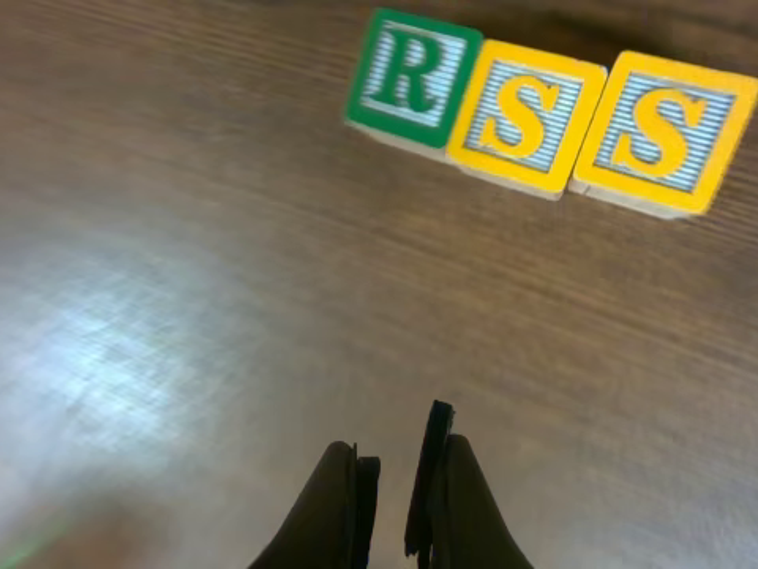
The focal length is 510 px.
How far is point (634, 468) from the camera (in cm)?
15.1
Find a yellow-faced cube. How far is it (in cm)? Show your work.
Location: (529, 105)
Edge pixels: (501, 184), (547, 53)
Apparent size = √((547 − 501)² + (184 − 53)²) = 139 px
Physical size ≈ 3.2 cm
Distance = focal length × physical size / apparent size = 510 × 3.2 / 139 = 11.7 cm
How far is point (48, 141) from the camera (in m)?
0.215
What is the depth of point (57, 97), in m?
0.211
